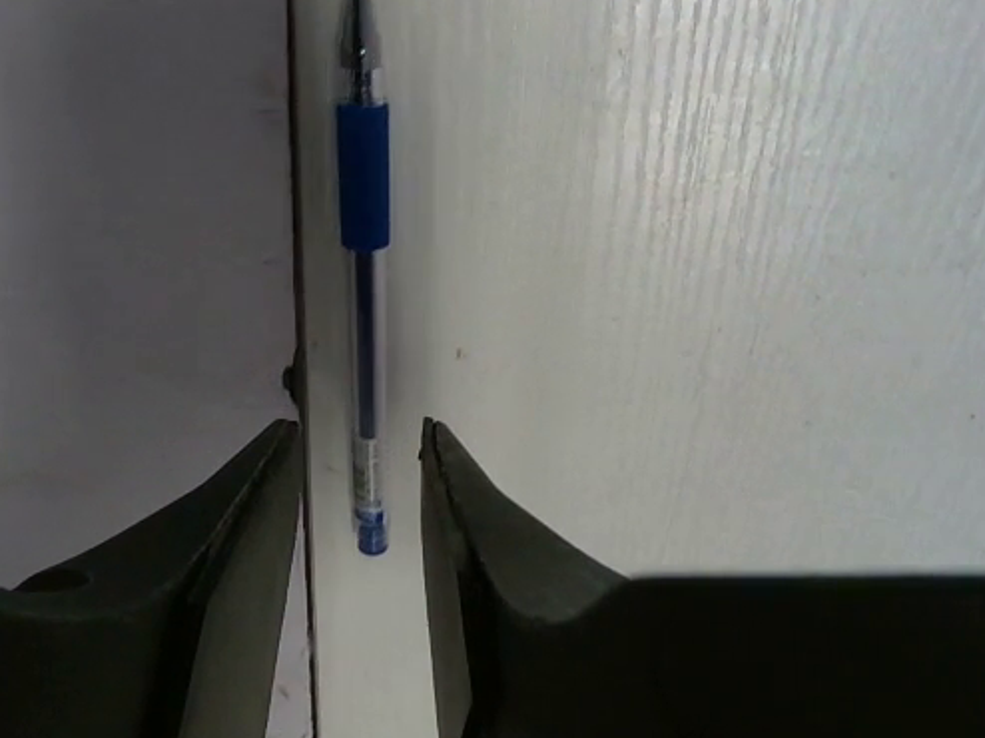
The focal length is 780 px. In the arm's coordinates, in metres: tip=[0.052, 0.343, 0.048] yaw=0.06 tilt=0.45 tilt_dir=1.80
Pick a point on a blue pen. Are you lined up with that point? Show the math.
Blue pen: at (365, 262)
Where the gripper would land: (377, 358)
Gap right in the image ≈ -0.002 m
Gap up in the image ≈ 0.024 m
Image right, in the arm's axes = (cos(yaw), sin(yaw)) = (cos(0.06), sin(0.06)) = (0.998, 0.060)
Image up, in the arm's axes = (-sin(yaw), cos(yaw)) = (-0.060, 0.998)
Move = gap right × image right + gap up × image up = -0.002 × (0.998, 0.060) + 0.024 × (-0.060, 0.998) = (-0.003, 0.024) m
Goal = tip + move = (0.052, 0.343) + (-0.003, 0.024) = (0.049, 0.367) m
Distance to move = √((-0.003)² + 0.024²) = 0.024 m
Lined up (within 0.02 m)? 0.024 ≥ 0.02, so no
